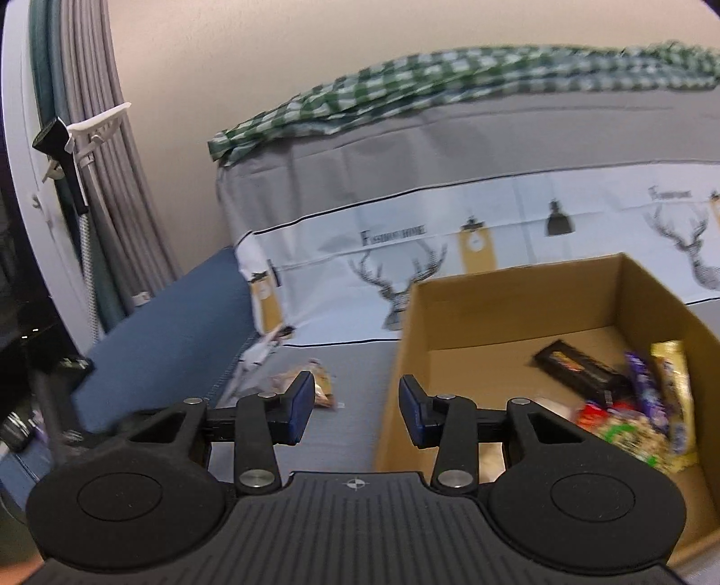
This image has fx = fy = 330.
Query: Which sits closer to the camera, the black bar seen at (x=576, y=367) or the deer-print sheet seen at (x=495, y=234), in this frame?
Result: the black bar
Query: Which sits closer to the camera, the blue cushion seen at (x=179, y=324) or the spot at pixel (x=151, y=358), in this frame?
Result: the spot at pixel (x=151, y=358)
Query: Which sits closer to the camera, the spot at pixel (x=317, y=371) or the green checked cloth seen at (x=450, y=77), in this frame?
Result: the spot at pixel (x=317, y=371)
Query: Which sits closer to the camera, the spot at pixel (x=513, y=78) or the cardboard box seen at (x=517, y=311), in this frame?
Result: the cardboard box seen at (x=517, y=311)
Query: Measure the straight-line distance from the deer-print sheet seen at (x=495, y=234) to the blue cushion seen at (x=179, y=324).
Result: ~55 cm
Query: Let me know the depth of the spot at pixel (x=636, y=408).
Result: ~23 cm
